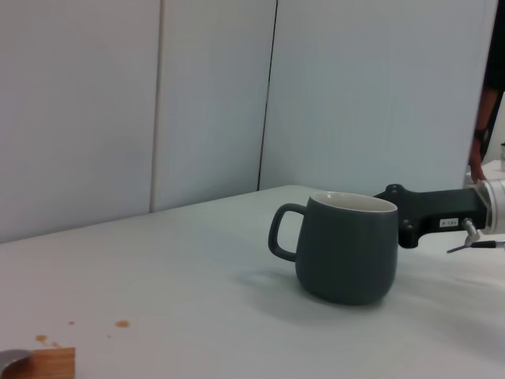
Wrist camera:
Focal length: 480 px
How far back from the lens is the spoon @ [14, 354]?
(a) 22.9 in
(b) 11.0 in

b

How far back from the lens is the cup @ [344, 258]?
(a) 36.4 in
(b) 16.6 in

b

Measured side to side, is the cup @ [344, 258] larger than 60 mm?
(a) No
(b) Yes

b

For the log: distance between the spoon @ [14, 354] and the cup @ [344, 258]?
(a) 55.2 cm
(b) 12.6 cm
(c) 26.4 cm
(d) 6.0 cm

c

